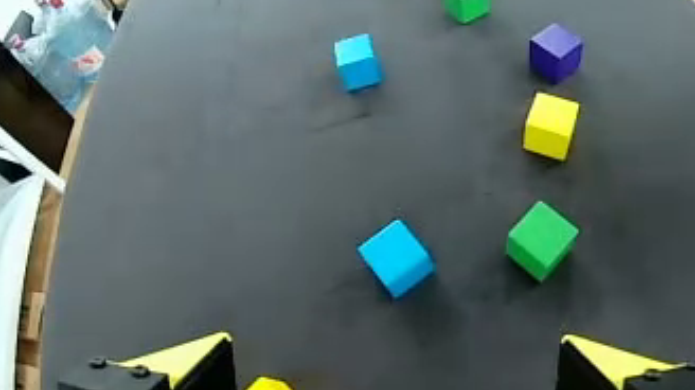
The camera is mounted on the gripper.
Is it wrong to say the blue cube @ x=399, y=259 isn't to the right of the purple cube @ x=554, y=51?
no
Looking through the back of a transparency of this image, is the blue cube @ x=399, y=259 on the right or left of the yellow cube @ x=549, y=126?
right
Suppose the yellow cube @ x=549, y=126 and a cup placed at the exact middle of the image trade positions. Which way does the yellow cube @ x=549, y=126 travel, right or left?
left
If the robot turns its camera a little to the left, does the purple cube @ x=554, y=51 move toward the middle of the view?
no
